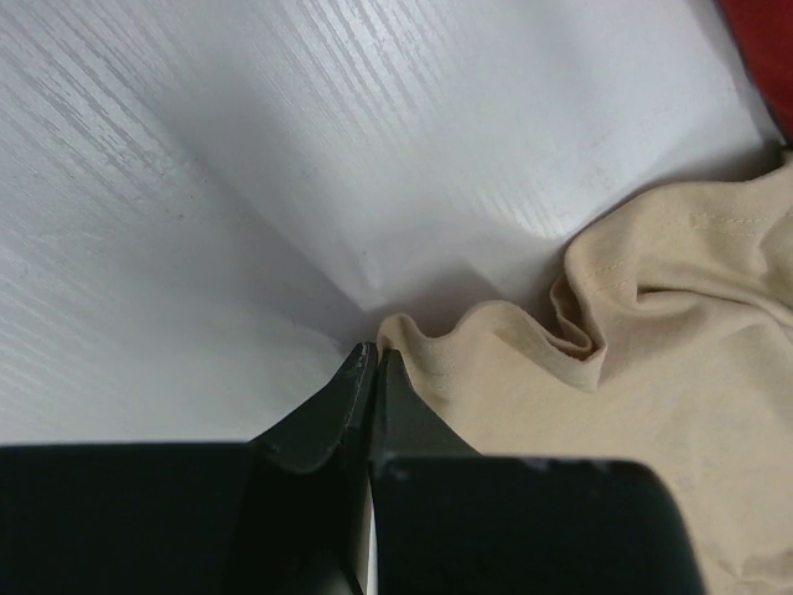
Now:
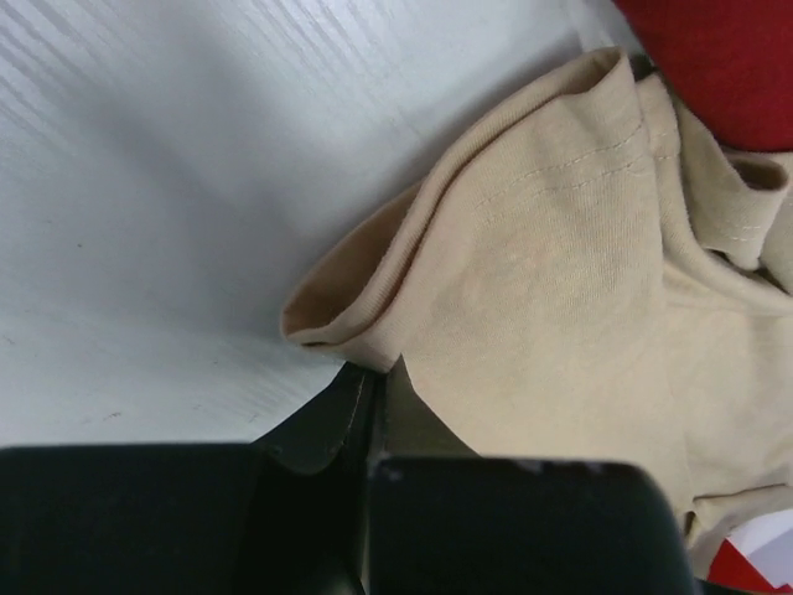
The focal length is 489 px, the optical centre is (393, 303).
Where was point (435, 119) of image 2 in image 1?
[622, 177]
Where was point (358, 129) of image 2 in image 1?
[569, 181]
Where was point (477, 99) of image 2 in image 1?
[654, 164]
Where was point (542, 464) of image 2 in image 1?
on the gripper
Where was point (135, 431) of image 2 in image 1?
hidden
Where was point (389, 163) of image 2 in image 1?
[583, 207]
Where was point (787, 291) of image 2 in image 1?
out of view
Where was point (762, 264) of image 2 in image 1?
out of view
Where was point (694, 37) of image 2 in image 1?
out of view
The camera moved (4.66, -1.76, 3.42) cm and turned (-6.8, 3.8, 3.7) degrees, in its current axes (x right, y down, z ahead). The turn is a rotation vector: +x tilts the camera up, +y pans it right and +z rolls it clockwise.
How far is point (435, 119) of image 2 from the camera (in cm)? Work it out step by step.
Same point in image 1: (622, 177)
Lens distortion: small
Corrected for the turn = (622, 177) rotated by (6.8, -3.8, -3.7) degrees = (581, 104)
Parallax in x = 581 - 435 = 146 px
Pixels from centre = 581 - 393 = 188 px
Depth = (focal length * move right - pixels from centre * move ahead) / parallax = (489 * 4.66 - 188 * 3.42) / 146 = (2278.74 - 642.96) / 146 = 1635.78 / 146 = 11.2 cm
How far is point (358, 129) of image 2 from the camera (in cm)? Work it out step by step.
Same point in image 1: (569, 181)
Lens distortion: small
Corrected for the turn = (569, 181) rotated by (6.8, -3.8, -3.7) degrees = (529, 110)
Parallax in x = 529 - 358 = 171 px
Pixels from centre = 529 - 393 = 136 px
Depth = (focal length * move right - pixels from centre * move ahead) / parallax = (489 * 4.66 - 136 * 3.42) / 171 = (2278.74 - 465.12) / 171 = 1813.62 / 171 = 10.6 cm
